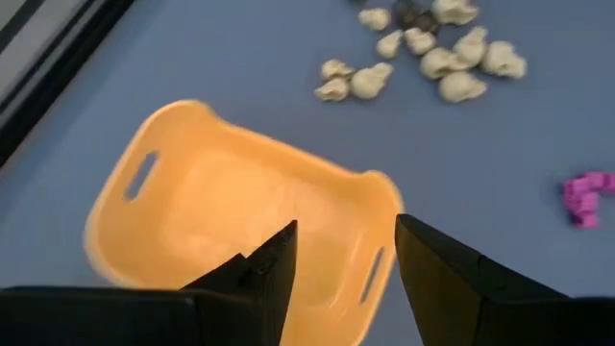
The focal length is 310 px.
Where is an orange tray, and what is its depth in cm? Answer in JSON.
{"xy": [231, 221], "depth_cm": 21.9}
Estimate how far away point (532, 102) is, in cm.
24.0
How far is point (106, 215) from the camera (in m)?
0.171
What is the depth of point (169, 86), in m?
0.248
